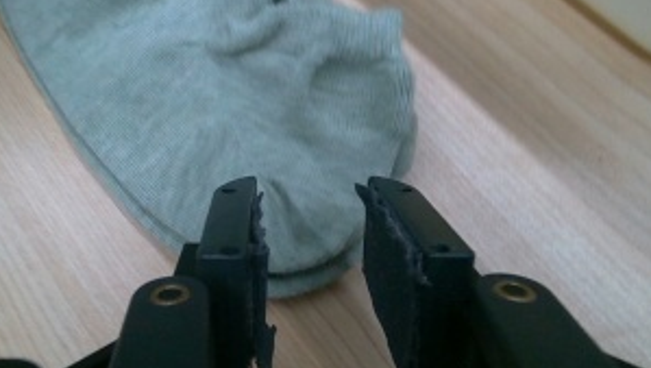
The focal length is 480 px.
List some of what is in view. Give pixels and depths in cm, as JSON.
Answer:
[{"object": "sock", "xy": [236, 86], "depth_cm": 11.9}]

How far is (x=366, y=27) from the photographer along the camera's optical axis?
0.355ft

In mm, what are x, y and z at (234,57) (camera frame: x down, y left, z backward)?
(-33, 24, -122)

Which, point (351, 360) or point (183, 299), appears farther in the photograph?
point (351, 360)

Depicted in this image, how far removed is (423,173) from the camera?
0.133 metres

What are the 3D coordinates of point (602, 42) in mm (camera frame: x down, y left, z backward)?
(-41, -79, -145)

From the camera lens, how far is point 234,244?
0.223 feet

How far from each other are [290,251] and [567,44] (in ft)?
0.338

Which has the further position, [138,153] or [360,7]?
[360,7]

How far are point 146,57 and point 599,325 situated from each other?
0.139 metres

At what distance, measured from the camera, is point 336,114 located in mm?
112

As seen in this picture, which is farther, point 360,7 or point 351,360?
point 360,7

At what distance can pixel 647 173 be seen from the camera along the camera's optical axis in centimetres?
13.5

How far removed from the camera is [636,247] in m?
0.130

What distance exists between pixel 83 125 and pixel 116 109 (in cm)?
1.1

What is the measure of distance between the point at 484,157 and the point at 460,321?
74mm

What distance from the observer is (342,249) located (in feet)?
0.353

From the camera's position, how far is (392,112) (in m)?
0.110
